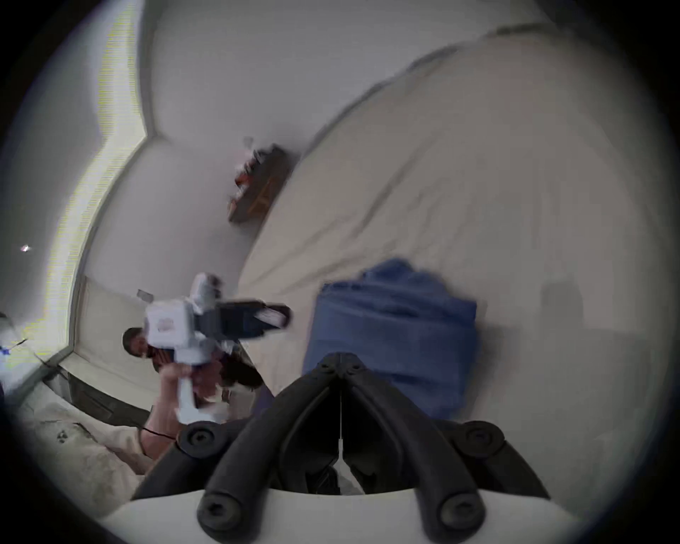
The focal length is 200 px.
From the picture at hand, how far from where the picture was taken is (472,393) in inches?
5.47

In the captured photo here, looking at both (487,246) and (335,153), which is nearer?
(487,246)

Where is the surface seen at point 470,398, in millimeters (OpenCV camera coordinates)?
(122, 117, 138)

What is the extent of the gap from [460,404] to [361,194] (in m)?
0.422

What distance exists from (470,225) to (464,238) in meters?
0.021

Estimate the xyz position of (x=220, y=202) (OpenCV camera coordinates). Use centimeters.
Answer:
(-146.6, -85.4, 209.1)

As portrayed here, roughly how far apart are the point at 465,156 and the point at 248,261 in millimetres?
1245

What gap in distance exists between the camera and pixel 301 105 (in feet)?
3.652

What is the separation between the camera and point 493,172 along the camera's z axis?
0.198 metres

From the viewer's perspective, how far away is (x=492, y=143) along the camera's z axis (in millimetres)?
206

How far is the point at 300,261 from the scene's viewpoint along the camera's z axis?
53.8 cm

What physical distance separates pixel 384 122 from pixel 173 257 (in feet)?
8.097

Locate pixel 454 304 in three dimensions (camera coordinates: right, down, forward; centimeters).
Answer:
(11.3, 3.1, 17.6)

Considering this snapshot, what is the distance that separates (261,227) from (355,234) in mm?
2305

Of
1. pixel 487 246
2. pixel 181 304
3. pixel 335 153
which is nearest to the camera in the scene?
pixel 487 246

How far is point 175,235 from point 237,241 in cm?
78.5

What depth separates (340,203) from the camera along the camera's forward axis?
0.497 m

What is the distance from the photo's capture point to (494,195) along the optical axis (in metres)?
0.191

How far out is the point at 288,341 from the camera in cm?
42.0

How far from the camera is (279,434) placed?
0.161ft

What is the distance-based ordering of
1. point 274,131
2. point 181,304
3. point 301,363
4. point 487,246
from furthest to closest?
1. point 274,131
2. point 301,363
3. point 181,304
4. point 487,246

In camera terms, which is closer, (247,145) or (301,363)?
(301,363)

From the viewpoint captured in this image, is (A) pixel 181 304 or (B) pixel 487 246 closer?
(B) pixel 487 246
